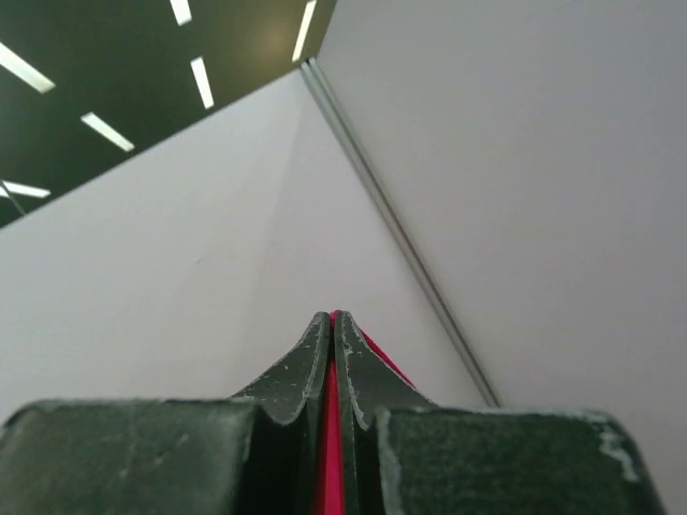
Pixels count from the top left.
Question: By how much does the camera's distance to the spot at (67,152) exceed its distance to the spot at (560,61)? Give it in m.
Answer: 1.895

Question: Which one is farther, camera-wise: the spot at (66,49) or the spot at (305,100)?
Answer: spot at (66,49)

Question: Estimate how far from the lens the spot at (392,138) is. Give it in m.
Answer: 0.775

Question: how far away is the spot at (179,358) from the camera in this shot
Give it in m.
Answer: 0.792

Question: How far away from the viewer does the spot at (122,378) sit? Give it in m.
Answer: 0.749

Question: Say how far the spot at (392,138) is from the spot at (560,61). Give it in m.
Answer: 0.392

